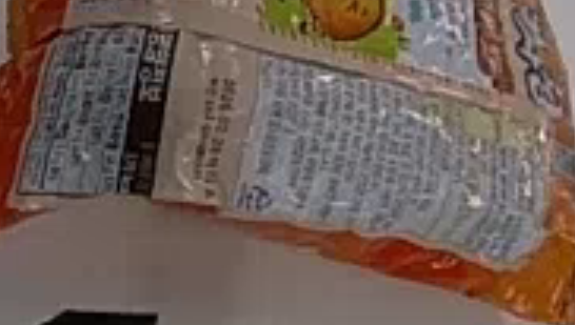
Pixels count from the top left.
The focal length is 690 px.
sensor-to-orange bag located at (349,140) distance: 22.2 cm
the point at (36,17) z distance from camera: 23.6 cm
the point at (244,250) camera depth: 26.6 cm
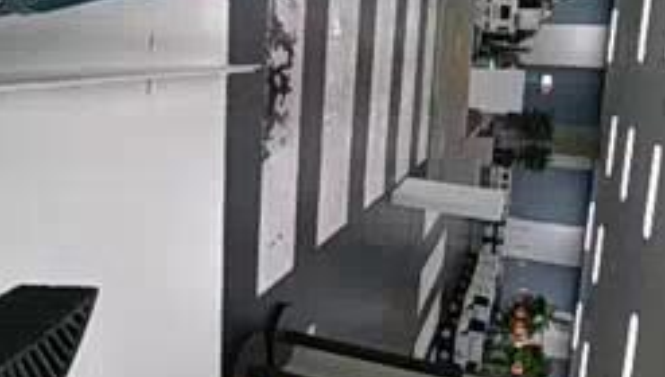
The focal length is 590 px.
sensor-to-point at (135,375) distance: 56.3 cm
the point at (415,47) z distance from camera: 521.4 cm
the point at (426,9) camera depth: 553.6 cm
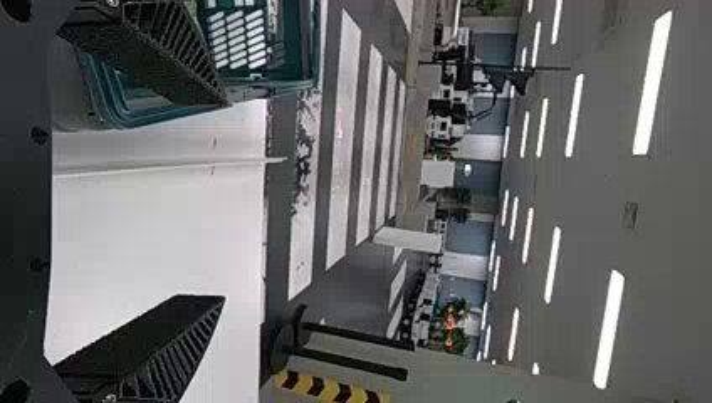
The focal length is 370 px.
sensor-to-crate located at (289,89) distance: 37.9 cm
the point at (561,96) z distance from camera: 654.0 cm
the point at (457,383) camera depth: 255.9 cm
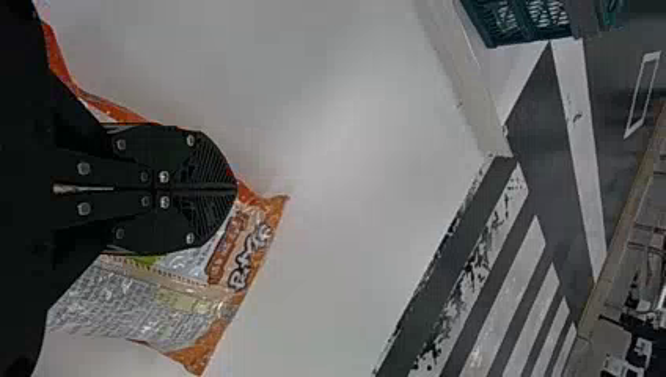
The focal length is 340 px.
sensor-to-point at (519,344) distance: 336.8 cm
the orange bag located at (256,228) z distance from camera: 30.5 cm
the point at (555,291) camera depth: 385.1 cm
